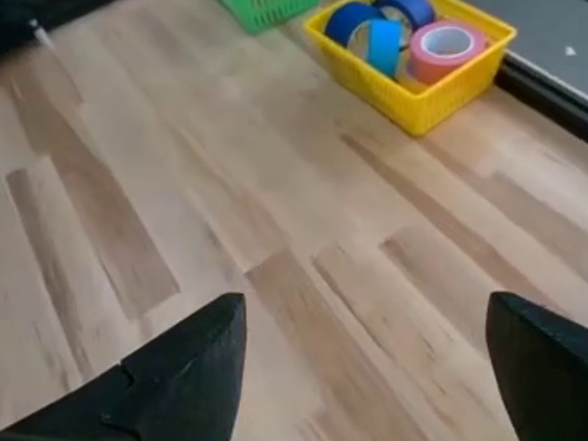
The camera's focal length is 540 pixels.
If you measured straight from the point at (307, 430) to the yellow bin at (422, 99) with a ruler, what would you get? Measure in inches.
about 9.7 in
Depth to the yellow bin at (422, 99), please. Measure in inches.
about 15.8 in
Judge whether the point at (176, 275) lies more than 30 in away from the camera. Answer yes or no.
no
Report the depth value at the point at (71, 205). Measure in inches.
about 19.1 in
